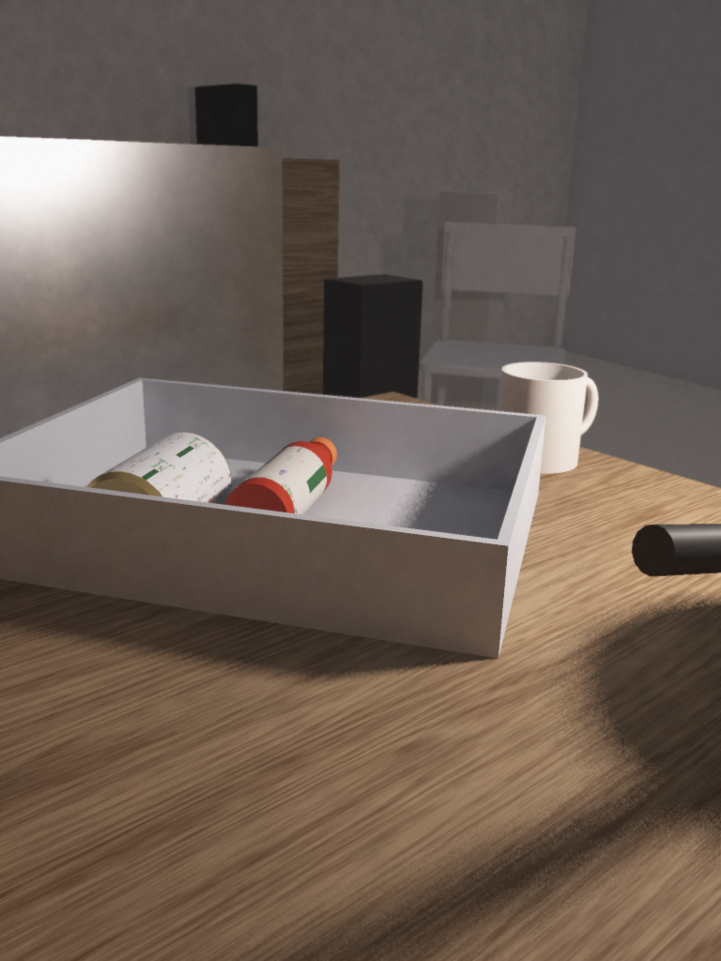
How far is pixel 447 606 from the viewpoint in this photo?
0.539 metres

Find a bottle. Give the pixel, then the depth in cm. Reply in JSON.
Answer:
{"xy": [288, 479], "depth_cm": 69.0}

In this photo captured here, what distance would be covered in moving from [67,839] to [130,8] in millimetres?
3847

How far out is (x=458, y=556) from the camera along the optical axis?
0.527m

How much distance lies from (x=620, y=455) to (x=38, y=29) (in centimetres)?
275.9

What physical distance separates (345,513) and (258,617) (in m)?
0.190

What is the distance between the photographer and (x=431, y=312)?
4801 mm

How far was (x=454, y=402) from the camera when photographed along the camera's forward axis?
357.7 centimetres

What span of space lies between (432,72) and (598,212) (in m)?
1.228

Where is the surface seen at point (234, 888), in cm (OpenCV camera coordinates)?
(-5.2, 16.8, 36.6)

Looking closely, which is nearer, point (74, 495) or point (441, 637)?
point (441, 637)

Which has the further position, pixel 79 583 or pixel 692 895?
pixel 79 583

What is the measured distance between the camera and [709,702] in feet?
1.648

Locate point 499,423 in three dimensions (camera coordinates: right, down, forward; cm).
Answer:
(12.5, -5.1, 79.5)

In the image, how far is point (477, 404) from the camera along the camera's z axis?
3.487 meters

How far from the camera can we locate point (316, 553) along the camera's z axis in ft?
1.809

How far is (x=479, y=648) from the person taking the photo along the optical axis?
0.543 m

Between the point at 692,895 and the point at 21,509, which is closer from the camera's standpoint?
the point at 692,895
